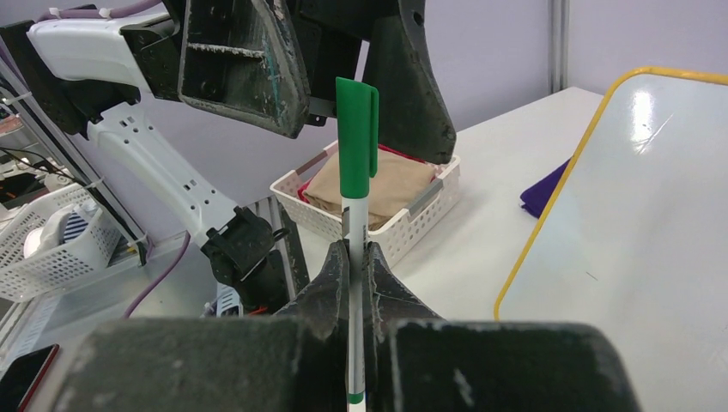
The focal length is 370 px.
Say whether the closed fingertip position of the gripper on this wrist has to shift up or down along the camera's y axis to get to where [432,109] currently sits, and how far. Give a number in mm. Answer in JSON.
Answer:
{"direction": "up", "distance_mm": 57}

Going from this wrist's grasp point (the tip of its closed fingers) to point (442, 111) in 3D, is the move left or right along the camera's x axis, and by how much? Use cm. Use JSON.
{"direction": "right", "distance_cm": 3.4}

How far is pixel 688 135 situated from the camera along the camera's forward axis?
0.270 metres

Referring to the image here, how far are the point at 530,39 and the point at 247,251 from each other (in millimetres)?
773

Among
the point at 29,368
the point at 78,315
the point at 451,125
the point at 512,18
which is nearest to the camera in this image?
the point at 451,125

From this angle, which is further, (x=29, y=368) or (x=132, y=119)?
(x=29, y=368)

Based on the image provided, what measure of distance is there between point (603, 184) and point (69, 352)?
0.790m

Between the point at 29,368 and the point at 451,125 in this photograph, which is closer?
the point at 451,125

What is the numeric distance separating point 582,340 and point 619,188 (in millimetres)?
337

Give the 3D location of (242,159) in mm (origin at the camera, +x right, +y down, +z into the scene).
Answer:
(-253, -102, 785)

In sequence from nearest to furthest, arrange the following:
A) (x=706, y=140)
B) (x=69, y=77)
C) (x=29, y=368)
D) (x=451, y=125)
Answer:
1. (x=451, y=125)
2. (x=706, y=140)
3. (x=69, y=77)
4. (x=29, y=368)

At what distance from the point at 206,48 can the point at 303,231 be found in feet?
1.833

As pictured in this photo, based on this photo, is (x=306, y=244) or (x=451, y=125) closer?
(x=451, y=125)

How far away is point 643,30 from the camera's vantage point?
0.661 meters

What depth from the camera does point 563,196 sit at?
0.350m

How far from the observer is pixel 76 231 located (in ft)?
2.507

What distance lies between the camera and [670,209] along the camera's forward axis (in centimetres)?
27.3

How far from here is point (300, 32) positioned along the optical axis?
17.6cm

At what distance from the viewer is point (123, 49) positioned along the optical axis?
0.992 feet

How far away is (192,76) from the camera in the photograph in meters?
0.149

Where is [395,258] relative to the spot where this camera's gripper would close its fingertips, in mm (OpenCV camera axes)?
(51, 60, 402)

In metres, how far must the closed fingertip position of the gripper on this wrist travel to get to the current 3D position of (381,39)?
0.104

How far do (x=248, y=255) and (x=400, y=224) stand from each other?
210mm

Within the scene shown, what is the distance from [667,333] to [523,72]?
0.751 meters

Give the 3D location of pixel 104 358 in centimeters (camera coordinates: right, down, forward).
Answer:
(-2.2, 1.3, 3.2)

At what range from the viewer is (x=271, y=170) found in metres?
0.816

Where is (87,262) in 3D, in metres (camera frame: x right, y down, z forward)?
(-0.556, 0.111, 0.745)
